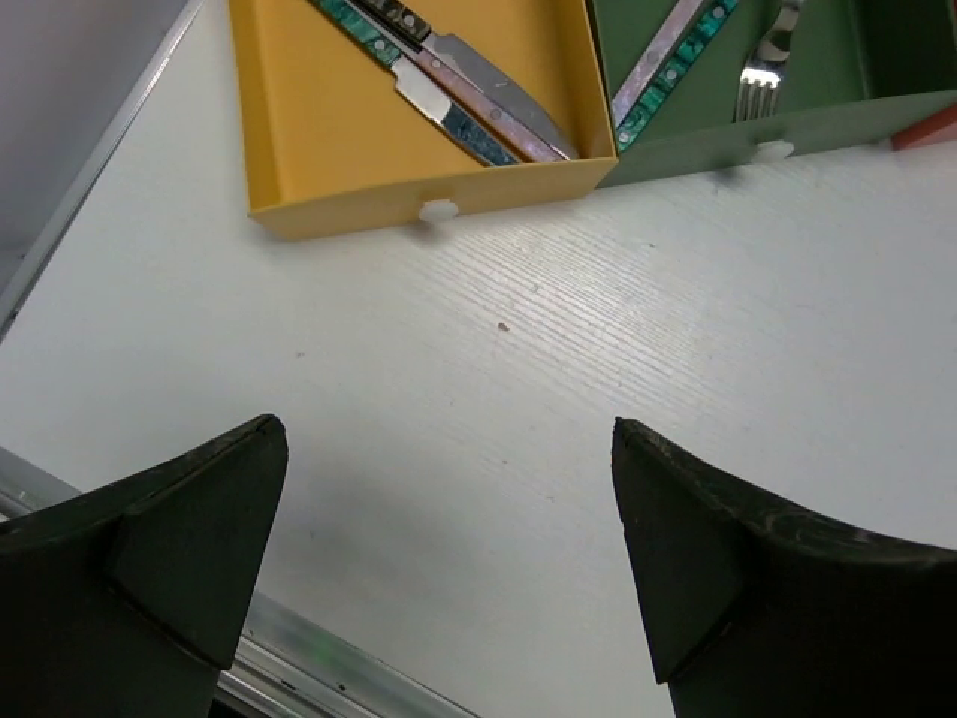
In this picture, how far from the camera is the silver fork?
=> Approximately 34.6 cm.
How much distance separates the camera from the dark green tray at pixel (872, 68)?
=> Approximately 34.8 cm.
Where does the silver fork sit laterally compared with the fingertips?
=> Right: 18.0 cm.
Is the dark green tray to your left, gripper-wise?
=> No.
